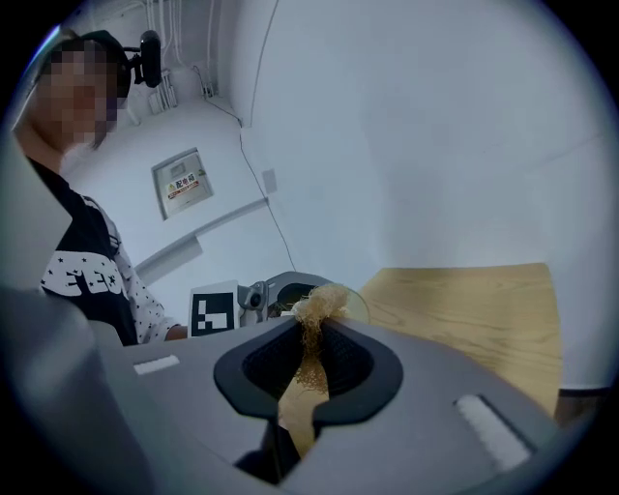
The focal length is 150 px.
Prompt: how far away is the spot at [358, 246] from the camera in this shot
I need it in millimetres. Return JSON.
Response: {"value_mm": 696}

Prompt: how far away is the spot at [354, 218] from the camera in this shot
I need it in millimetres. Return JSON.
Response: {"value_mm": 637}

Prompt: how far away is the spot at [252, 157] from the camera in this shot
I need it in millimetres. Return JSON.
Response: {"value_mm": 1066}

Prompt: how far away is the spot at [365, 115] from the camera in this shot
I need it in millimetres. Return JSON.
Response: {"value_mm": 357}

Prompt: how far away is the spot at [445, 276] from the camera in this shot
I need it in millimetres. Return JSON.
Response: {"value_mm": 357}

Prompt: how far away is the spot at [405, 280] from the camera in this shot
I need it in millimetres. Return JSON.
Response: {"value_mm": 454}

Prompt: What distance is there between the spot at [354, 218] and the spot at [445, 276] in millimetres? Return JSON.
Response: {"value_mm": 419}

